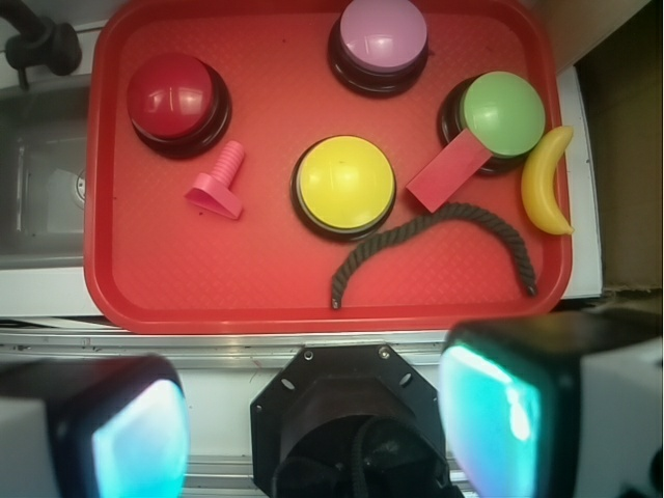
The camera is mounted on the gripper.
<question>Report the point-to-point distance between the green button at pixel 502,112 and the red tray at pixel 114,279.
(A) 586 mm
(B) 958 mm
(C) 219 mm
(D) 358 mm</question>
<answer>(D) 358 mm</answer>
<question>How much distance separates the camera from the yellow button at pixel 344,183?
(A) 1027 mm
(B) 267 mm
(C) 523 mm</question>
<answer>(B) 267 mm</answer>
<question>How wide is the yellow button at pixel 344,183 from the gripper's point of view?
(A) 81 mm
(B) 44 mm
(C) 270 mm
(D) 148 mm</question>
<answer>(A) 81 mm</answer>
